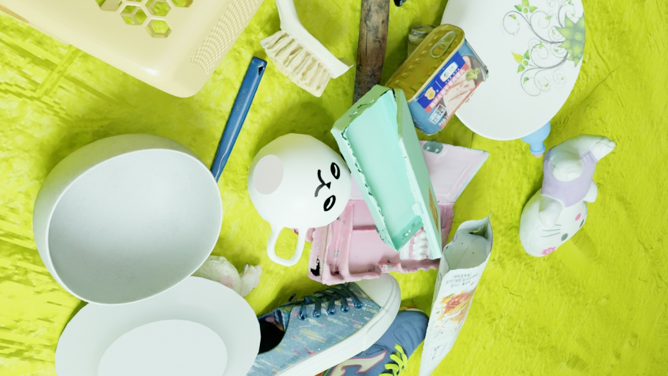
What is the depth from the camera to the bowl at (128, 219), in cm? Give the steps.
Edge pixels: (33, 215), (222, 215)
Real span parallel to the image plane ≈ 14.9 cm
Apparent span = 222 - 33 = 189 px
Focal length ≈ 590 px
Depth = focal length × real span / apparent span = 590 × 14.9 / 189 = 46.5 cm
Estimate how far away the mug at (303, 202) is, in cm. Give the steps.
Edge pixels: (290, 133), (290, 266)
Real span parallel to the image plane ≈ 12.4 cm
Apparent span = 266 - 133 = 133 px
Depth = focal length × real span / apparent span = 590 × 12.4 / 133 = 55.0 cm
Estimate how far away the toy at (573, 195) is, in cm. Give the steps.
Edge pixels: (587, 134), (537, 256)
Real span parallel to the image plane ≈ 20.3 cm
Apparent span = √((587 - 537)² + (256 - 134)²) = 132 px
Depth = focal length × real span / apparent span = 590 × 20.3 / 132 = 90.7 cm
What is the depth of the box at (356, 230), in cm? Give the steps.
Edge pixels: (308, 275), (488, 153)
Real span parallel to the image plane ≈ 25.2 cm
Apparent span = √((488 - 308)² + (275 - 153)²) = 217 px
Depth = focal length × real span / apparent span = 590 × 25.2 / 217 = 68.5 cm
